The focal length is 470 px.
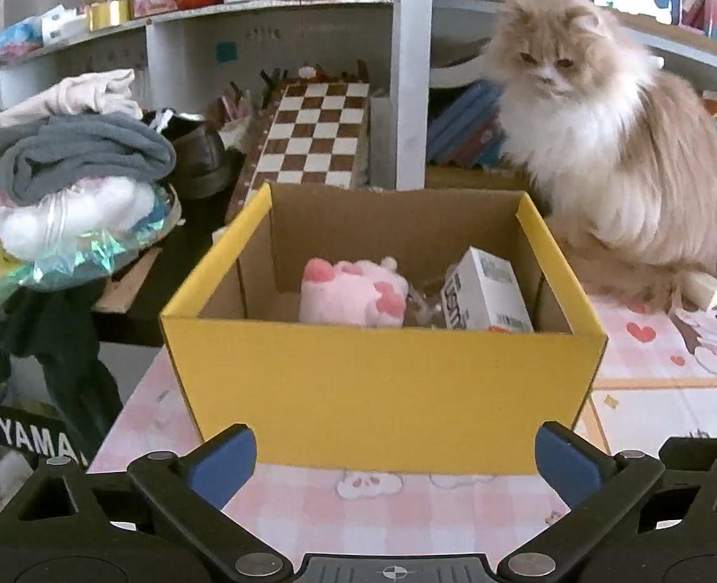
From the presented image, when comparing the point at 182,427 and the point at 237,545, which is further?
the point at 182,427

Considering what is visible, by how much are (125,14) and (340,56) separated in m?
0.414

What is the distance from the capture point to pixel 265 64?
2.765 feet

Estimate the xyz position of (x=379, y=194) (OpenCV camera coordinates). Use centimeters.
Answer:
(1.7, -8.5, 40.5)

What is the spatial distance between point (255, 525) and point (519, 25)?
1.624ft

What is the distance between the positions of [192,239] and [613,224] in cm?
47.2

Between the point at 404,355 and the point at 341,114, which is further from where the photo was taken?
the point at 341,114

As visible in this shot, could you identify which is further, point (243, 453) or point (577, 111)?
point (577, 111)

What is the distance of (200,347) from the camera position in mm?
242

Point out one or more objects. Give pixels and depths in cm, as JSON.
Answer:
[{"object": "pink paw plush", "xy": [349, 293], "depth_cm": 33.9}, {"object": "small white block", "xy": [704, 287], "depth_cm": 43.5}, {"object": "fluffy cream cat", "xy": [607, 147], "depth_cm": 42.7}, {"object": "chessboard", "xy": [318, 131], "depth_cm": 59.7}, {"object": "yellow cardboard box", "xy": [383, 378], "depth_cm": 23.9}]

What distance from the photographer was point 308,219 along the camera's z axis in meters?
0.423

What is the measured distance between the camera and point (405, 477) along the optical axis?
0.282 metres

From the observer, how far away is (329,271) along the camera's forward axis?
348mm

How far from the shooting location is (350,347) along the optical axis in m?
0.231

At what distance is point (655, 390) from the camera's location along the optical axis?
13.28 inches

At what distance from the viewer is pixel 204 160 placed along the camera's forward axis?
545mm

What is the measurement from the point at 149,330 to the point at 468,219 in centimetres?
32.3

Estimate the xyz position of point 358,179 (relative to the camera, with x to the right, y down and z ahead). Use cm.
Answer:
(-0.1, -14.2, 58.1)
